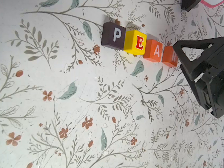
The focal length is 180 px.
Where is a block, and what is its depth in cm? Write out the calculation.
Position in the image: (155, 53)
Edge pixels: (151, 61), (155, 40)
Size in the image = √((155 − 151)² + (61 − 40)²) = 21 px
True size ≈ 3.5 cm
Depth = focal length × true size / size in the image = 180 × 3.5 / 21 = 30.0 cm
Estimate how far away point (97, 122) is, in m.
0.259
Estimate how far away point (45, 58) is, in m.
0.206
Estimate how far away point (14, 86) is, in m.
0.188
